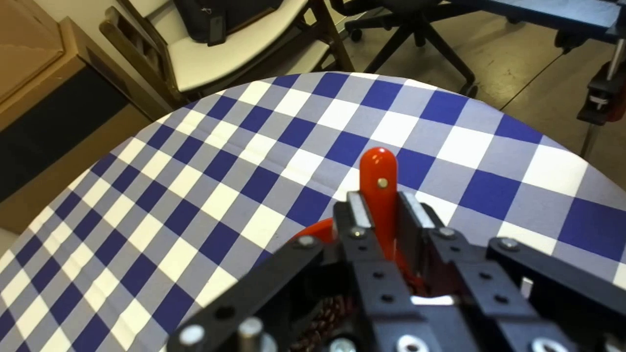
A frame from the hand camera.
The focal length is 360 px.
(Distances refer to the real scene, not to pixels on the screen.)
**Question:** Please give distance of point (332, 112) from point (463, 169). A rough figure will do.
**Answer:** 7 inches

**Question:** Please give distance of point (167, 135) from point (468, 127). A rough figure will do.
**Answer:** 18 inches

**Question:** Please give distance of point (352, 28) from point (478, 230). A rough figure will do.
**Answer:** 58 inches

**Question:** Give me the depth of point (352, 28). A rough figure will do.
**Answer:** 64 inches

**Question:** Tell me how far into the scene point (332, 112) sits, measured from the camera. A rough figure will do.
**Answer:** 19 inches

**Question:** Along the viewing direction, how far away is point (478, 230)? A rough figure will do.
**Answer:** 13 inches

